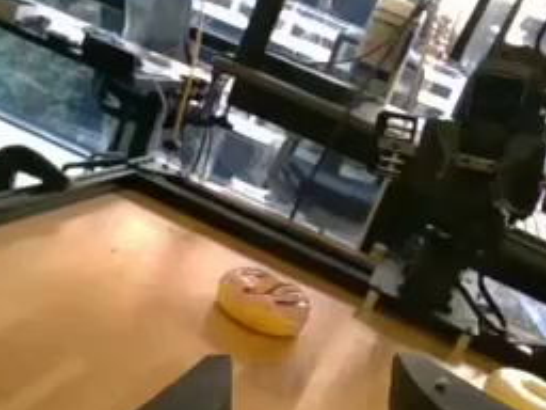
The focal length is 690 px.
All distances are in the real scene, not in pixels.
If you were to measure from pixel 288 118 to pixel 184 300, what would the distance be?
700 mm

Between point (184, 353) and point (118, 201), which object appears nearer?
point (184, 353)

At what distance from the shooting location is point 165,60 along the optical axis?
8.199 feet

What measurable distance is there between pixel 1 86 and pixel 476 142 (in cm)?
383.1

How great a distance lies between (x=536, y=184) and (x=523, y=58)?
0.12m

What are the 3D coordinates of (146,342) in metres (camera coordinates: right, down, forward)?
(-0.093, 0.100, 0.495)

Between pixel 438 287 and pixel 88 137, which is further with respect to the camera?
pixel 88 137

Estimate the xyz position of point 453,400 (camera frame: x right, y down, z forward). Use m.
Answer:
(0.024, 0.026, 0.089)

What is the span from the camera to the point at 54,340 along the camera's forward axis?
0.45m

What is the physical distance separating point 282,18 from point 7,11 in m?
1.41

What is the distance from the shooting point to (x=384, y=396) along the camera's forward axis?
0.56m

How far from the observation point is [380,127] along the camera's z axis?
2.079 feet

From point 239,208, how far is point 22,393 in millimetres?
518

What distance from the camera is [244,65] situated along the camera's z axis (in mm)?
1263

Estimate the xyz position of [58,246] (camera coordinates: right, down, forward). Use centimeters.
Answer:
(-18.7, 3.7, 59.6)

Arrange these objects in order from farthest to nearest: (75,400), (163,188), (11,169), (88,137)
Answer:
1. (88,137)
2. (163,188)
3. (11,169)
4. (75,400)

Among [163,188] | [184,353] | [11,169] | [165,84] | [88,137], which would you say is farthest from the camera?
[88,137]

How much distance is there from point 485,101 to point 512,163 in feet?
0.24

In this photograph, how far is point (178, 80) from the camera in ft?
7.95

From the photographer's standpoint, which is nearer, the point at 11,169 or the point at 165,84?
the point at 11,169

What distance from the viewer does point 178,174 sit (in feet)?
2.98

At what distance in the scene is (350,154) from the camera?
122.6 centimetres

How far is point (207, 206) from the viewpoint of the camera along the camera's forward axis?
844 millimetres
